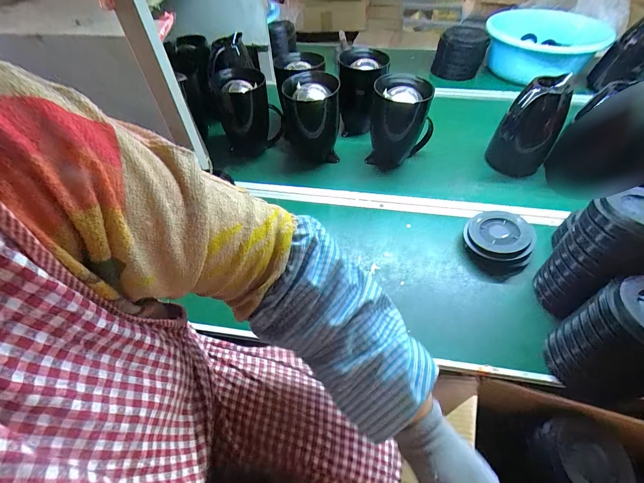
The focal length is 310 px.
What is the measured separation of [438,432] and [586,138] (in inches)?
31.86

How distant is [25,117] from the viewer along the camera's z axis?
0.151m

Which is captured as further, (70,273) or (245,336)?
(245,336)

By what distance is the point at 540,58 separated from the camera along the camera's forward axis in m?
1.067

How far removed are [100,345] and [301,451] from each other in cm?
25.8

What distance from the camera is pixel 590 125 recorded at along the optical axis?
71.6 centimetres

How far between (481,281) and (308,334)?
1.452ft

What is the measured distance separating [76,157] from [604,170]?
40.07 inches

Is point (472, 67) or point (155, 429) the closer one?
point (155, 429)

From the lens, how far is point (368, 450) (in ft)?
1.198

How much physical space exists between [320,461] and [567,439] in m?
0.389

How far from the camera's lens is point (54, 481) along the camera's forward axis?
5.50 inches

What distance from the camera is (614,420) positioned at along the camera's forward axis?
46.8 centimetres

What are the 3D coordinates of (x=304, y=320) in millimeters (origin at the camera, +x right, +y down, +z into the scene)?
(-16, 72, 282)

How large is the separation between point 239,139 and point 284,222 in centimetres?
66.5

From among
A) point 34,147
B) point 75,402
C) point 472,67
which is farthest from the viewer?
point 472,67

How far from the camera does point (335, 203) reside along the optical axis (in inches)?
28.59

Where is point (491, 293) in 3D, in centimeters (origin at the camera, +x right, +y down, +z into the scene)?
(31.6, 9.7, 57.9)

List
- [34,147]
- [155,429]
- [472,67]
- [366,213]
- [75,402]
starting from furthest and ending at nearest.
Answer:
[472,67] > [366,213] > [155,429] > [75,402] > [34,147]

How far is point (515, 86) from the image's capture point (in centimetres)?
116.0

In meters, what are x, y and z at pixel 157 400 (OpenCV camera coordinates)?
(-0.119, 0.115, 0.225)

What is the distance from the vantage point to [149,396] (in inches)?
8.63

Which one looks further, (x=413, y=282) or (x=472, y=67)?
(x=472, y=67)
